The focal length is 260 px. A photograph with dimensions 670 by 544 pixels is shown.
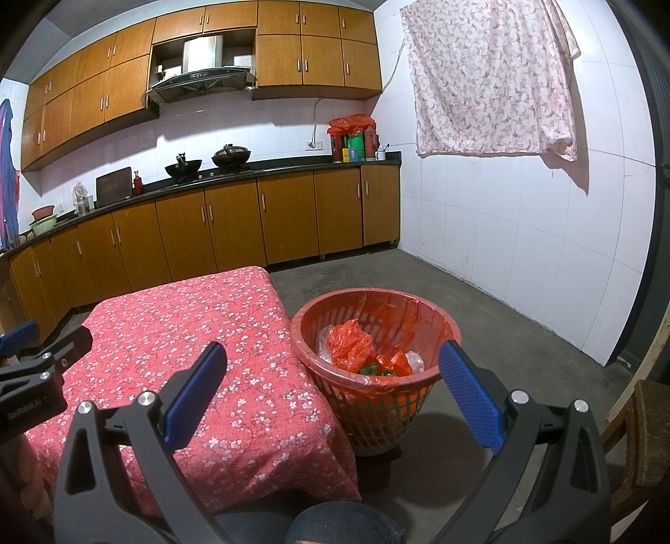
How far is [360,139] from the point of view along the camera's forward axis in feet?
6.925

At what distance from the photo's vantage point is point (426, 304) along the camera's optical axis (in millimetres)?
478

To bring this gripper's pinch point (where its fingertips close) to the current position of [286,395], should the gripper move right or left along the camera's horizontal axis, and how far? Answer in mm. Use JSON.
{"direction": "left", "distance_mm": 59}

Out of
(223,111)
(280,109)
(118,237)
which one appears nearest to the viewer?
(118,237)

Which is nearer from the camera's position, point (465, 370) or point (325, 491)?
point (465, 370)

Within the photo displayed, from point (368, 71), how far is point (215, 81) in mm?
1311

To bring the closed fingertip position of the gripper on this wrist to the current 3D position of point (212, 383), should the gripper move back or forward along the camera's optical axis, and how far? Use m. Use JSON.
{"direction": "back", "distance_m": 0.042}

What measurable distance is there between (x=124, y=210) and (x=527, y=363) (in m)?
2.515

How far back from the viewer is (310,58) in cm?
157.7

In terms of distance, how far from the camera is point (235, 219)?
66.96 inches

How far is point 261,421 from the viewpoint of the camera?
0.244 m

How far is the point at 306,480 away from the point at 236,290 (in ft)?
1.423

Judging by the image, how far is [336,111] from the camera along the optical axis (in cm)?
217.2

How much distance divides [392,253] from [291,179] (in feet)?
3.404

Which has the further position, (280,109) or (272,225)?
(280,109)

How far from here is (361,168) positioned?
6.219ft

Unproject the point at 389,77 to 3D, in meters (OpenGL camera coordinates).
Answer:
(0.482, 1.703, -1.739)

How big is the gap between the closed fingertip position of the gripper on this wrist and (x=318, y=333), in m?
0.342

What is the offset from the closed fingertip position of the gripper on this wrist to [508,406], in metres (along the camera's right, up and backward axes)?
(0.055, -0.007, 0.069)

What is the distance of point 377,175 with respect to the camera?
195.8 centimetres

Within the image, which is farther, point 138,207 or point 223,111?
point 223,111

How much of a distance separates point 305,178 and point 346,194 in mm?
348

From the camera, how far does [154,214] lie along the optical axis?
4.763 ft

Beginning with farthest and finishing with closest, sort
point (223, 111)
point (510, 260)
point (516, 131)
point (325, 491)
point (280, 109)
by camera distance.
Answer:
point (280, 109) → point (223, 111) → point (510, 260) → point (516, 131) → point (325, 491)

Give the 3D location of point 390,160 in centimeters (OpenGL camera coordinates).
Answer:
(48.3, 95.6, -200.8)

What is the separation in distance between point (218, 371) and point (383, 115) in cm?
247.0

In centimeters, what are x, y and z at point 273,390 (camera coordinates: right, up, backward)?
(-7.5, -14.6, -29.0)
